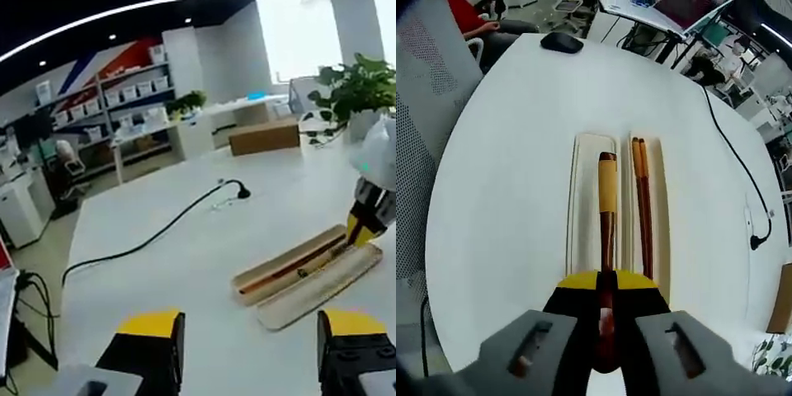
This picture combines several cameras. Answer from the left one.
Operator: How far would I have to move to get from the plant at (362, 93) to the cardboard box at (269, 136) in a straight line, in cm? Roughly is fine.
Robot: I'd say 43 cm.
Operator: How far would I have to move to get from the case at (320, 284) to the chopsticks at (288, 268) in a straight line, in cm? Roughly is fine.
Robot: I'd say 6 cm.
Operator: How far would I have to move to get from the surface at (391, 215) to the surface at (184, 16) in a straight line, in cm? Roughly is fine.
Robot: I'd say 616 cm.
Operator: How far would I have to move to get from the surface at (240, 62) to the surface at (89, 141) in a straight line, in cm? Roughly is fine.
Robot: I'd say 375 cm.
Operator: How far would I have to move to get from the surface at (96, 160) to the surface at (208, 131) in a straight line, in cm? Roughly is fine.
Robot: I'd say 342 cm.
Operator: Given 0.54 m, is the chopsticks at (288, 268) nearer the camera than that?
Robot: Yep
